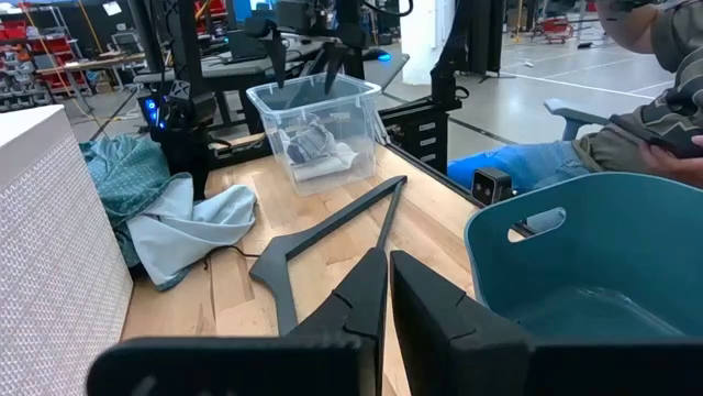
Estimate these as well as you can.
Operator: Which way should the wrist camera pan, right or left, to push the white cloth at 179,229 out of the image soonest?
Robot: Right
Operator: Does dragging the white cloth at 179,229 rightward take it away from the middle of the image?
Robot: No
